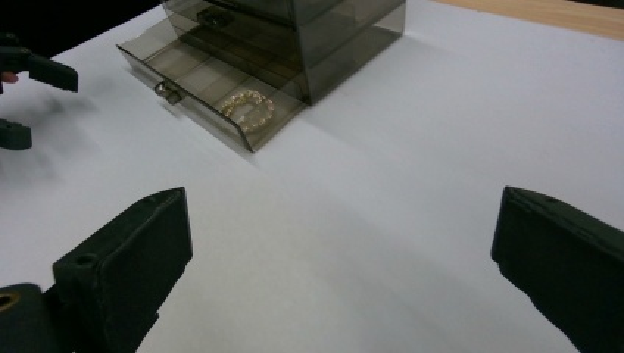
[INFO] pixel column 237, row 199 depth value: 224 mm
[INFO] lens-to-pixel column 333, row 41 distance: 249 mm
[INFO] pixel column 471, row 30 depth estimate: 309 mm
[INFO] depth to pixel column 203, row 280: 190 mm
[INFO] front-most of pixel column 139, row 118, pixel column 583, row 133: Pixel column 583, row 133
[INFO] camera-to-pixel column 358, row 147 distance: 237 mm
